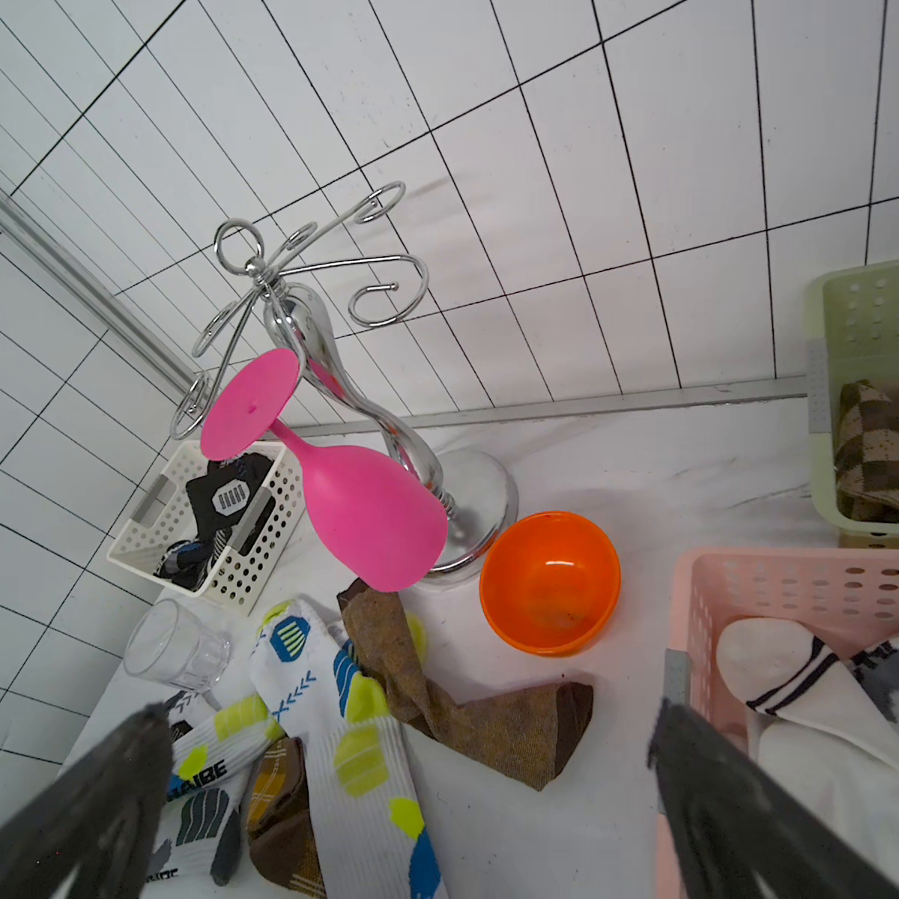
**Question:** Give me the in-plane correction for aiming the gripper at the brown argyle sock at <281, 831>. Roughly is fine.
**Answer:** Aiming the tool tip at the brown argyle sock at <281, 831> without moving forward requires 10 centimeters to the left and 35 centimeters down.

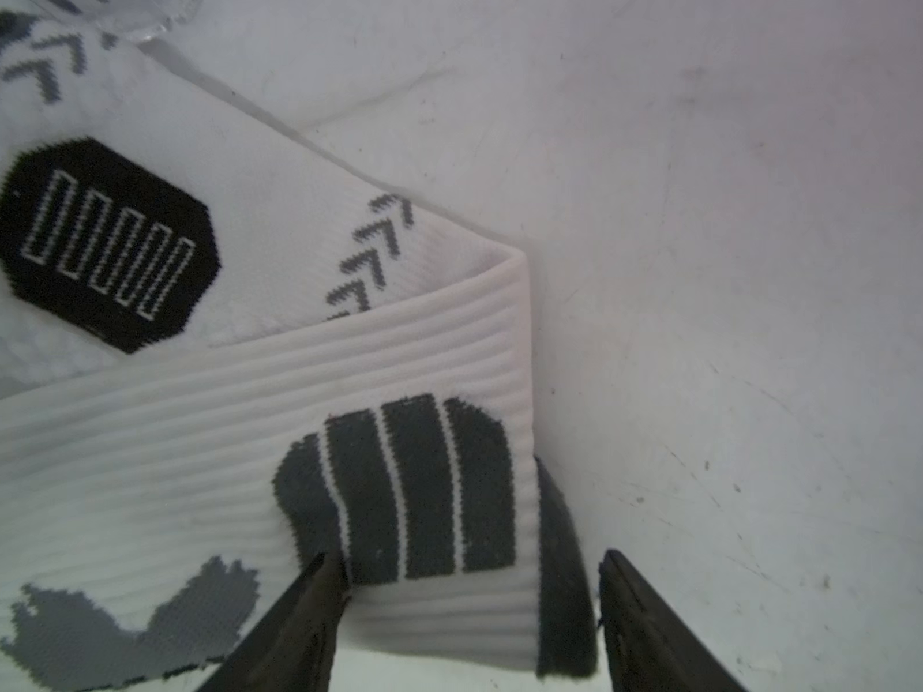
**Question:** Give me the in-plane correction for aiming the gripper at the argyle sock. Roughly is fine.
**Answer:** Aiming the tool tip at the argyle sock without moving forward requires 5 centimeters to the left and 4 centimeters up.

